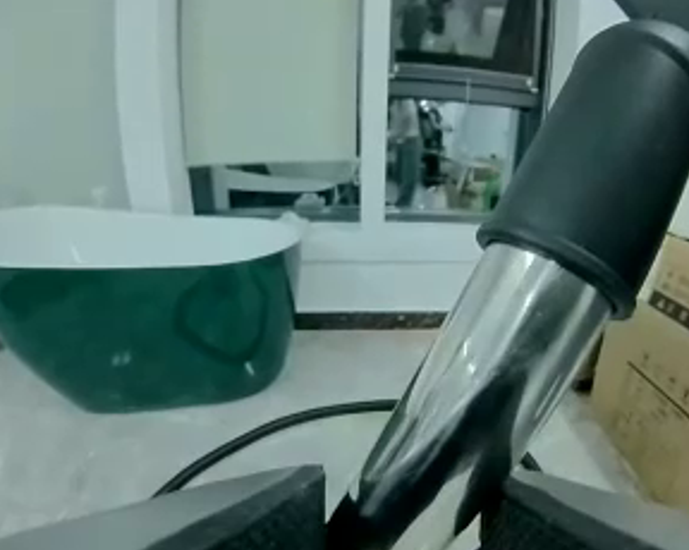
When the green bathtub near [118, 295] and the surface at [242, 379] are compared by camera distance, the farther is the surface at [242, 379].
The picture puts the surface at [84, 170] at a depth of 1.523m.
The camera's distance to the surface at [367, 362] comes out to 1.388m.
Relative to the camera, the surface at [415, 82] sits at a depth of 1.477m.
From the look of it, the surface at [144, 340] is 1.005m from the camera.
Out of the surface at [611, 481] and the surface at [596, 8], the one further from the camera is the surface at [596, 8].
